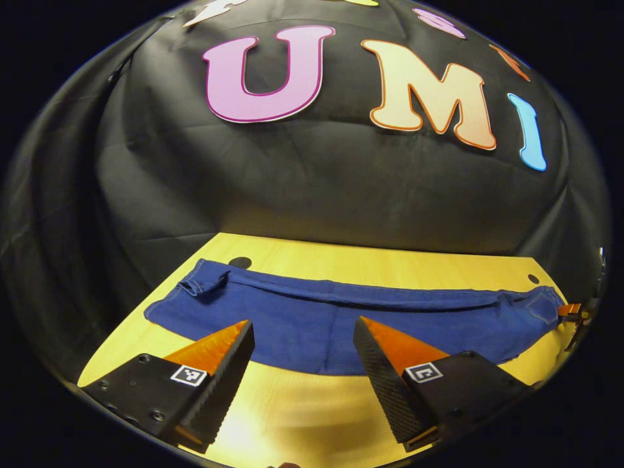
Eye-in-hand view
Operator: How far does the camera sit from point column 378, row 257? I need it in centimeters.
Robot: 49.3 cm
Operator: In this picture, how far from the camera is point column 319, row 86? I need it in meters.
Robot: 0.304 m
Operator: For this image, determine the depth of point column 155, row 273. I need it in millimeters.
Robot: 542 mm
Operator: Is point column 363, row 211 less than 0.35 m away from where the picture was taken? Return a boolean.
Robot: False
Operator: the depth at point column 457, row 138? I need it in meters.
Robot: 0.319 m
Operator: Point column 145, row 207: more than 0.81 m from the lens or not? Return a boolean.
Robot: False
